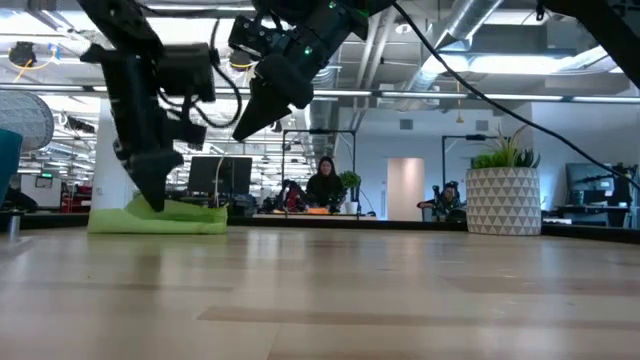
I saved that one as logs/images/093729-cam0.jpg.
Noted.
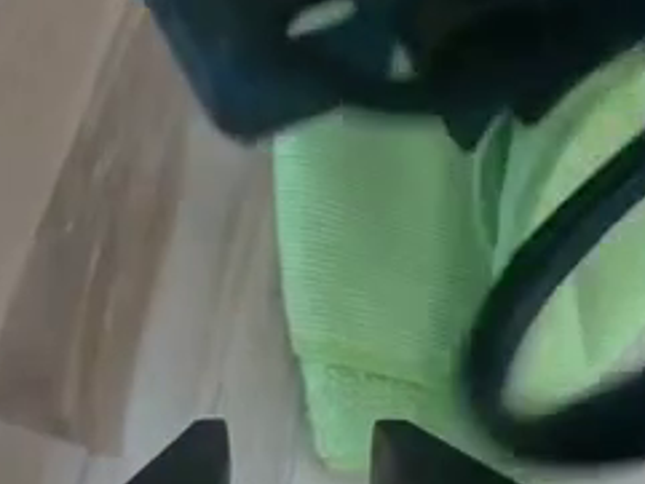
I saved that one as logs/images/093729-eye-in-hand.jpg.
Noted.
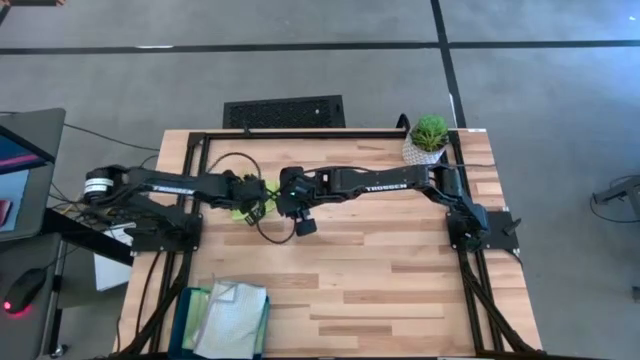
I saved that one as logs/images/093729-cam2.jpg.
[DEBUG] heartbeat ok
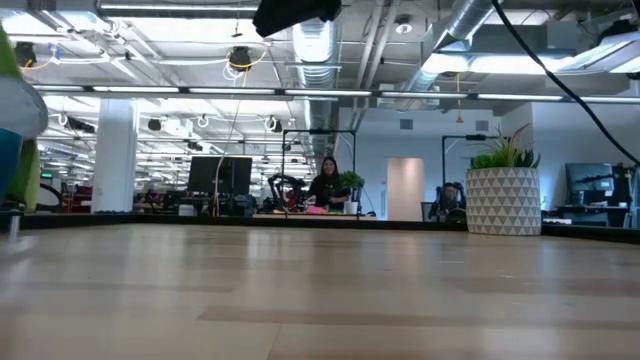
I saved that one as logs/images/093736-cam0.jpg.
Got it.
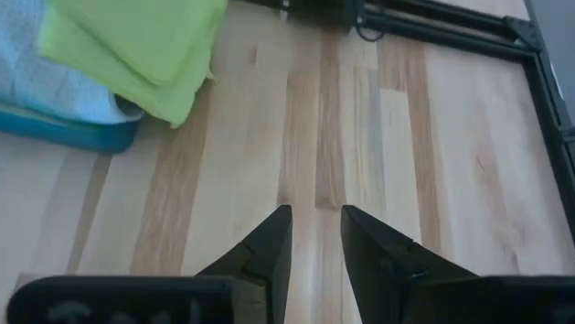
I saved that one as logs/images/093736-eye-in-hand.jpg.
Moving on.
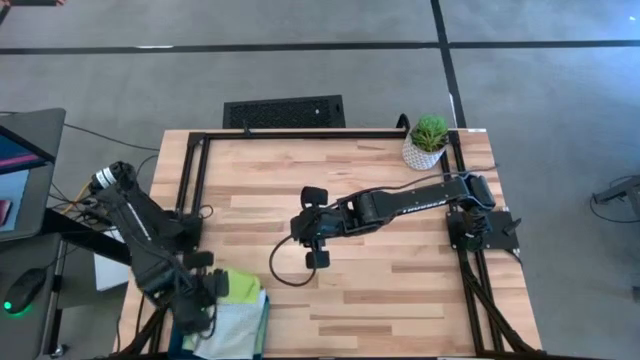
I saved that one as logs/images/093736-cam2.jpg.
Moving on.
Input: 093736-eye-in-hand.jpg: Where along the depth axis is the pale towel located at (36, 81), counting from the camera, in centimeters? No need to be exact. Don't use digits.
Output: Twenty-five centimetres.
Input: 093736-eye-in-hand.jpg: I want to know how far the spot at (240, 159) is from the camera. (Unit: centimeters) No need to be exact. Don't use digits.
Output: Thirty-four centimetres.
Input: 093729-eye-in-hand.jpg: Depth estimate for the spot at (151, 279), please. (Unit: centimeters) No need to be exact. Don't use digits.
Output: Twenty-four centimetres.
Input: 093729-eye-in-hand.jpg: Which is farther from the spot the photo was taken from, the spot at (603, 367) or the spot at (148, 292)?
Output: The spot at (603, 367).
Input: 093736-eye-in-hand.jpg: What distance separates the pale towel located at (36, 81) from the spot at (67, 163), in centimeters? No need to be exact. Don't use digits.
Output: Eight centimetres.
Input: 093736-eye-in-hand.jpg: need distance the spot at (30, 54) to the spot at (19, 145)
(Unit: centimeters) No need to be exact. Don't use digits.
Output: Ten centimetres.
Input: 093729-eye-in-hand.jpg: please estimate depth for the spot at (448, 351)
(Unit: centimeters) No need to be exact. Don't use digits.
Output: Twenty-six centimetres.
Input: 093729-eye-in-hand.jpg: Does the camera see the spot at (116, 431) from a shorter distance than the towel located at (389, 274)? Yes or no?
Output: Yes.
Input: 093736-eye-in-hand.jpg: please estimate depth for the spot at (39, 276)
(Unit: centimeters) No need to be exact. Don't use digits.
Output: Twenty-six centimetres.
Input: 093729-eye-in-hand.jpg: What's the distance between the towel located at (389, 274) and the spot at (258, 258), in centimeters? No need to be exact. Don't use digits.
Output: Four centimetres.
